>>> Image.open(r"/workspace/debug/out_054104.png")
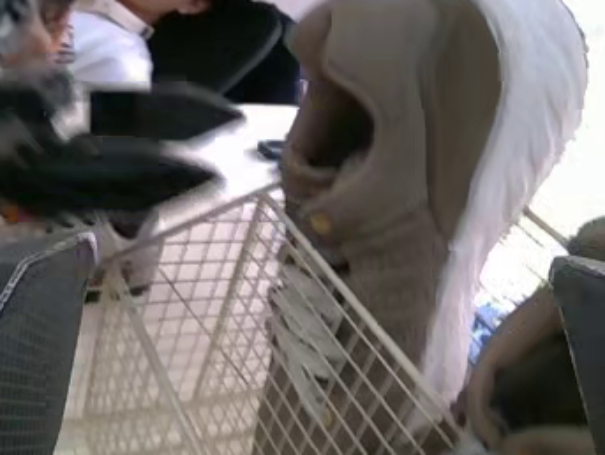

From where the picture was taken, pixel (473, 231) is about 278 millimetres away.
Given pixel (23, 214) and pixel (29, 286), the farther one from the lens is pixel (23, 214).
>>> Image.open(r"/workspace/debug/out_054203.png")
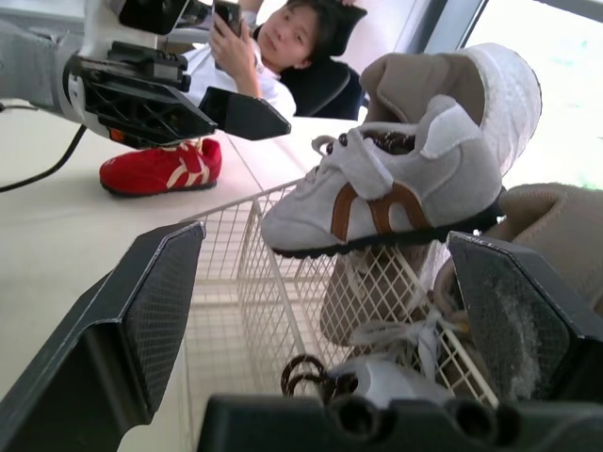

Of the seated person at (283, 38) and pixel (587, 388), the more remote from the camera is the seated person at (283, 38).
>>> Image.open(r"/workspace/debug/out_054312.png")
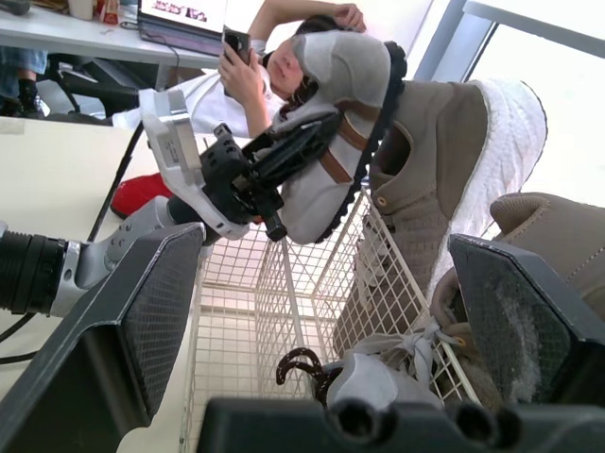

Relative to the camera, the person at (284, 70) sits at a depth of 929 millimetres.
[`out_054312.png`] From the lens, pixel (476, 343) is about 87 millimetres away.
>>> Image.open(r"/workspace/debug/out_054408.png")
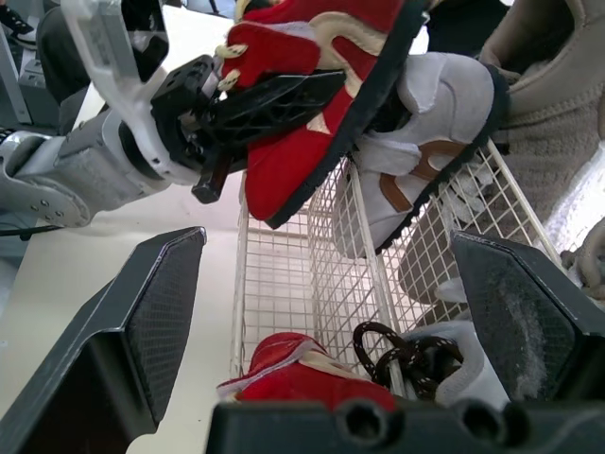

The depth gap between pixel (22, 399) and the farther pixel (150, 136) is 147 millimetres.
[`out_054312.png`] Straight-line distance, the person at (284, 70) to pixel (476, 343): 948 millimetres.
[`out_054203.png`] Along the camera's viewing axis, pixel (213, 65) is 880 millimetres out.
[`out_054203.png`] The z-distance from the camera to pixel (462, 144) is 172 millimetres.
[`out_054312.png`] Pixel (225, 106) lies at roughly 977 millimetres from the camera.
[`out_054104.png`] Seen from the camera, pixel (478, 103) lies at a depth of 261 millimetres.
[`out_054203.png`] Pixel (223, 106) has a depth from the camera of 248 millimetres.
